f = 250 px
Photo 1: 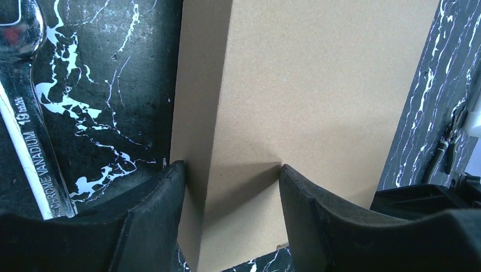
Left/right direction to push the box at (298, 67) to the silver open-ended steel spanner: left.
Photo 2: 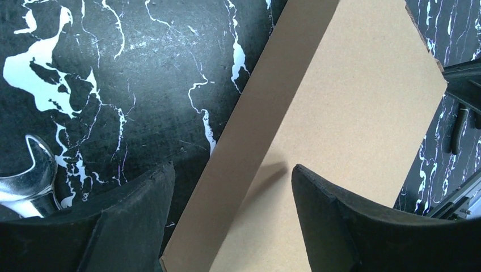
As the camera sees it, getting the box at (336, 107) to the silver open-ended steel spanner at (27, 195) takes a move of 7.3 inches to the left, 2.1 inches down and 1.2 inches back.
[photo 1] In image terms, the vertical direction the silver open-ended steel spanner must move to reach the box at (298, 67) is down.
